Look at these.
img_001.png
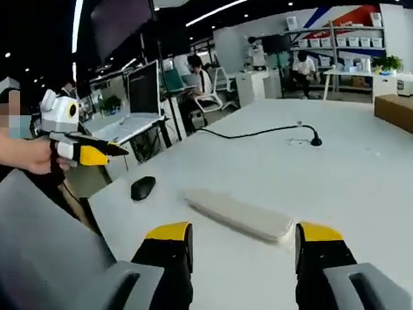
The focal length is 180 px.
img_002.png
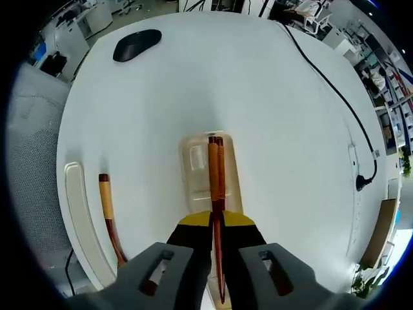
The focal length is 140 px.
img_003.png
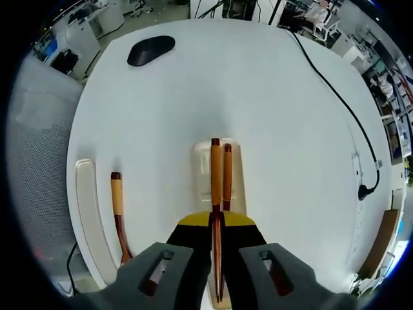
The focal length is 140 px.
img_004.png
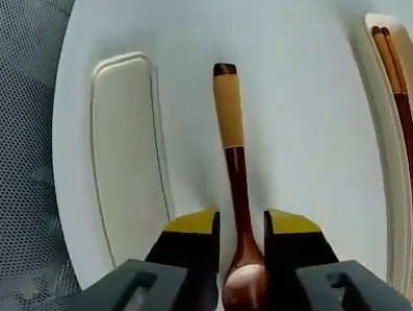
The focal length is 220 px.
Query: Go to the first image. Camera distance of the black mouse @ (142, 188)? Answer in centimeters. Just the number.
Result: 49.9
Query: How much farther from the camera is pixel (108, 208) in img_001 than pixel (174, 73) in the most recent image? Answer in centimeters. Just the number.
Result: 35.6
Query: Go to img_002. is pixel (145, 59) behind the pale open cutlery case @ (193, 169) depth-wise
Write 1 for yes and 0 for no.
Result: 1
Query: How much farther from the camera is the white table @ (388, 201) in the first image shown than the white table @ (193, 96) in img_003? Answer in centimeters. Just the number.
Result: 5.5
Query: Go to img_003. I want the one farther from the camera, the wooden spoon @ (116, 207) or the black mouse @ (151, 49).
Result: black mouse
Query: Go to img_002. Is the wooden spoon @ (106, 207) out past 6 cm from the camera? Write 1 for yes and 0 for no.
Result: 1
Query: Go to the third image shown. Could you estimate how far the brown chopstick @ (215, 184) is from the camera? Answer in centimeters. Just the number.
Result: 11.7
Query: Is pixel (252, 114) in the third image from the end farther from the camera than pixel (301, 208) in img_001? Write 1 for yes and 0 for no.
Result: 0
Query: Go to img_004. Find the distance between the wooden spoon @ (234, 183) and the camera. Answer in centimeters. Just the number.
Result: 13.0
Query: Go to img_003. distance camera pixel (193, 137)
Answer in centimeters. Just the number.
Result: 16.8
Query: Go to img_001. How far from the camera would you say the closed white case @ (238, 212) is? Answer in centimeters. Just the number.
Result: 36.9
